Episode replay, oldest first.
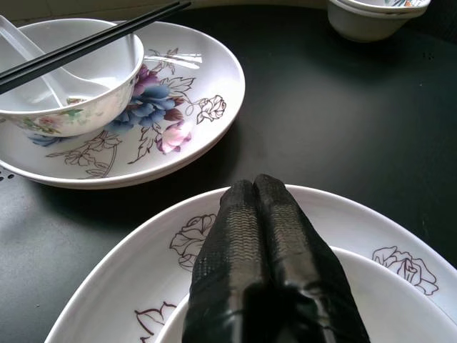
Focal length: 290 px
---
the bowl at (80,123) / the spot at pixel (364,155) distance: 22.8 centimeters.
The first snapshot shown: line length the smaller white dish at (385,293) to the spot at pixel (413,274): 2.9 centimeters.
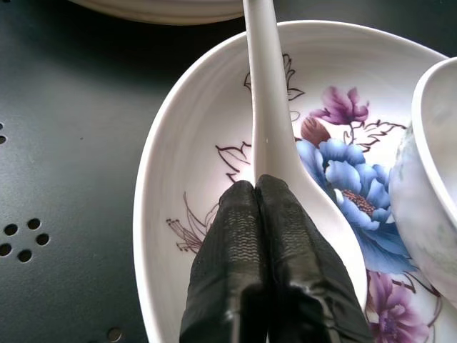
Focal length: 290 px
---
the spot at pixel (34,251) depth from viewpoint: 11.1 centimeters.
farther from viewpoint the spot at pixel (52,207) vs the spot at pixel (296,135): The spot at pixel (296,135).
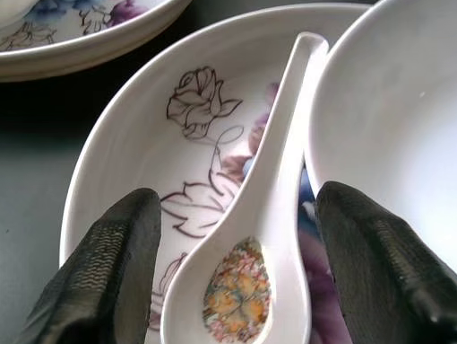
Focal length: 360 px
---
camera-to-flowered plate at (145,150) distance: 14.2 centimeters.
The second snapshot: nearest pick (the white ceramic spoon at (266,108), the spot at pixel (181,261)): The spot at pixel (181,261).
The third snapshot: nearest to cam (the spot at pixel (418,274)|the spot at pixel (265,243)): The spot at pixel (418,274).
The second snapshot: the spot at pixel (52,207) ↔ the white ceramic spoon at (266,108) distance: 9.9 centimeters.
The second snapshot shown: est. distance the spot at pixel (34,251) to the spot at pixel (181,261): 6.0 centimeters.
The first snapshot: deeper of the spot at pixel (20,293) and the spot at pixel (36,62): The spot at pixel (36,62).
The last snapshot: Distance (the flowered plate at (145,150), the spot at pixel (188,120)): 2.6 centimeters.
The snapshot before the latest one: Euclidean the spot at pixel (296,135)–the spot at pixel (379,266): 7.2 centimeters.
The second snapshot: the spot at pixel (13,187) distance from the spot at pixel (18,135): 2.6 centimeters.
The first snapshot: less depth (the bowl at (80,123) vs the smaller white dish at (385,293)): The smaller white dish.
